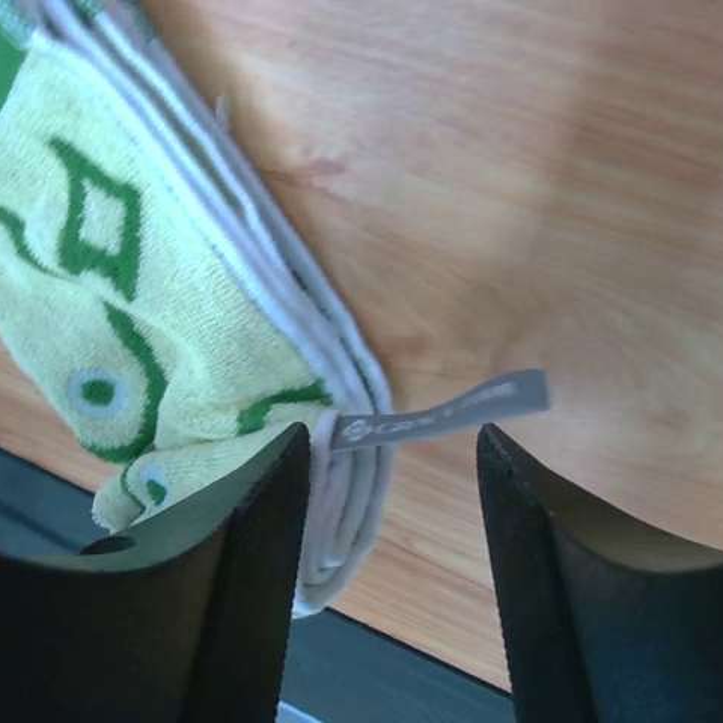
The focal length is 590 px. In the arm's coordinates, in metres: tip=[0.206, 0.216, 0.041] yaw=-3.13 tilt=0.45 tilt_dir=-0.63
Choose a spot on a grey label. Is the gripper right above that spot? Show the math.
Grey label: pixel (517, 392)
Where the gripper would land: (429, 378)
Gap right in the picture ≈ 0.026 m
Gap up in the picture ≈ 0.003 m
Picture right, in the arm's axes = (cos(yaw), sin(yaw)) = (cos(-3.13), sin(-3.13)) = (-1.000, -0.012)
Picture up, in the arm's axes = (-sin(yaw), cos(yaw)) = (0.012, -1.000)
Move = gap right * picture right + gap up * picture up = 0.026 * (-1.000, -0.012) + 0.003 * (0.012, -1.000) = (-0.026, -0.003) m
Goal = tip + move = (0.206, 0.216) + (-0.026, -0.003) = (0.180, 0.213) m
Length of the move = sqrt((-0.026)^2 + (-0.003)^2) = 0.026 m
Lined up (within 0.02 m)? 0.026 >= 0.02, so no
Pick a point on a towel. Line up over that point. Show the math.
Towel: pixel (142, 277)
Where the gripper would land: (429, 378)
Gap right in the picture ≈ -0.077 m
Gap up in the picture ≈ 0.029 m
Picture right, in the arm's axes = (cos(yaw), sin(yaw)) = (cos(-3.13), sin(-3.13)) = (-1.000, -0.012)
Picture up, in the arm's axes = (-sin(yaw), cos(yaw)) = (0.012, -1.000)
Move = gap right * picture right + gap up * picture up = -0.077 * (-1.000, -0.012) + 0.029 * (0.012, -1.000) = (0.077, -0.028) m
Goal = tip + move = (0.206, 0.216) + (0.077, -0.028) = (0.283, 0.188) m
Length of the move = sqrt(0.077^2 + (-0.028)^2) = 0.082 m
Lined up before moving (within 0.02 m)? 0.082 >= 0.02, so no
